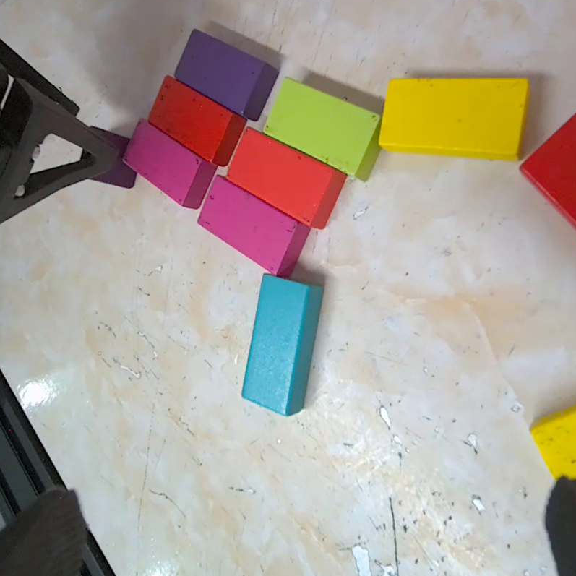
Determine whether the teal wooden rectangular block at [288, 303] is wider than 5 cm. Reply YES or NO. NO
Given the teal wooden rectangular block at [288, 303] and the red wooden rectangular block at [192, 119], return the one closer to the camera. the teal wooden rectangular block
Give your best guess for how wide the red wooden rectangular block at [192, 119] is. 3.0 cm
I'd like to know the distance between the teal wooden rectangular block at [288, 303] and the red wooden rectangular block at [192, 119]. 11.8 cm
